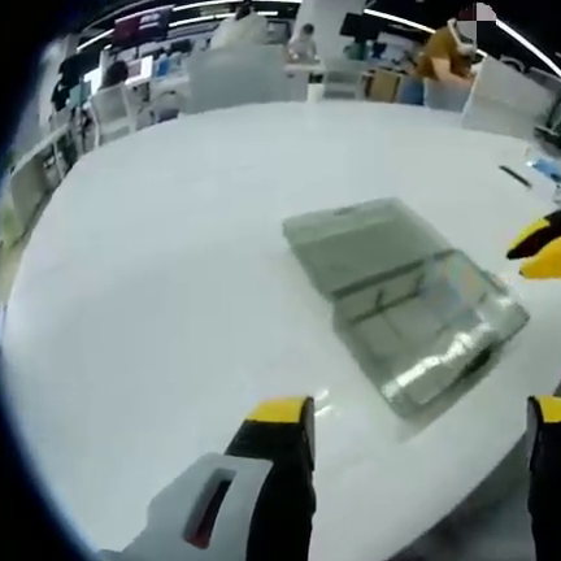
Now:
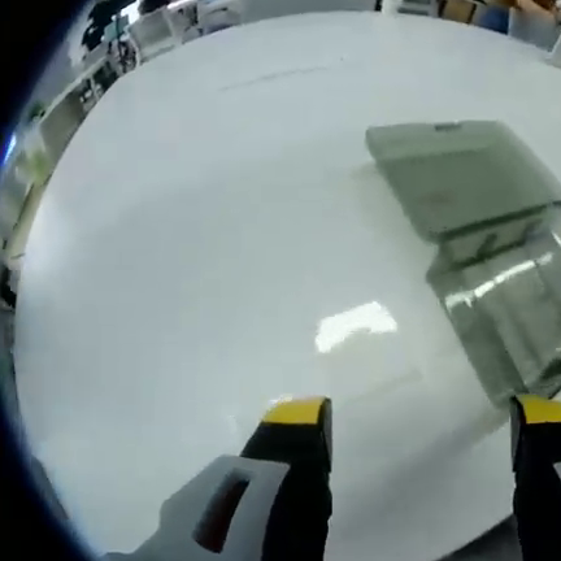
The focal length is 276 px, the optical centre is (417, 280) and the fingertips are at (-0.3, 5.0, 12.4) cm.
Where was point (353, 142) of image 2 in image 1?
[272, 230]
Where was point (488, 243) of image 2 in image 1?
[381, 297]
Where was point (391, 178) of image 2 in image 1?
[302, 258]
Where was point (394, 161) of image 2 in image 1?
[304, 244]
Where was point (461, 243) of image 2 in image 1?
[354, 299]
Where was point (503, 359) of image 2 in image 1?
[404, 385]
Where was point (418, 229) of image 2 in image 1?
[322, 294]
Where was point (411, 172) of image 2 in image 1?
[316, 250]
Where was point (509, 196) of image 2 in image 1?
[394, 256]
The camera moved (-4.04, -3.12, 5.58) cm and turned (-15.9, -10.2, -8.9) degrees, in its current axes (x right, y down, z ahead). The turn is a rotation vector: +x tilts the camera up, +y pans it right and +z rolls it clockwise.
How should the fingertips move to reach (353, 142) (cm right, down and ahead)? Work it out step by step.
In image 1: (272, 230)
Lens distortion: too large to triangulate
Depth ≈ 24.9 cm
Right of the camera ≈ -6.4 cm
Down from the camera ≈ -13.9 cm
Offset = (right, down, depth) - fingertips = (-6.4, -13.9, 24.9) - (-0.3, 5.0, 12.4) = (-6.1, -18.9, 12.5) cm
Between the fingers? no
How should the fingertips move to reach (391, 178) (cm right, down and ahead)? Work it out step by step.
In image 1: (302, 258)
Lens distortion: too large to triangulate
Depth ≈ 18.7 cm
Right of the camera ≈ -1.9 cm
Down from the camera ≈ -7.2 cm
Offset = (right, down, depth) - fingertips = (-1.9, -7.2, 18.7) - (-0.3, 5.0, 12.4) = (-1.6, -12.2, 6.3) cm
Between the fingers? no
